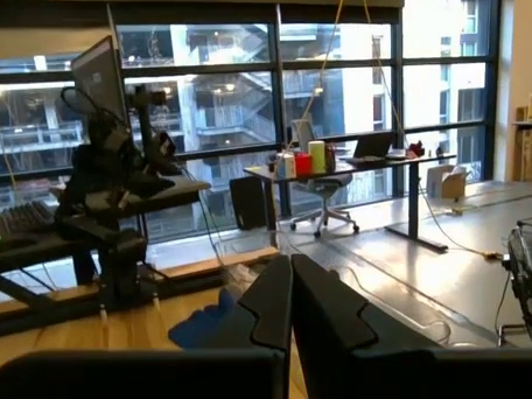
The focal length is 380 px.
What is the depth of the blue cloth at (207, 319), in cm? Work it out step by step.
Actual size: about 13.5 cm
Edge pixels: (176, 344), (232, 300)
Apparent size = sqrt((232 - 176)^2 + (344 - 300)^2) = 71 px
Depth = focal length * actual size / apparent size = 380 * 13.5 / 71 = 72.3 cm
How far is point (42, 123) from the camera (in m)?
3.305
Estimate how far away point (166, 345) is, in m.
0.651
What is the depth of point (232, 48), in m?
3.788
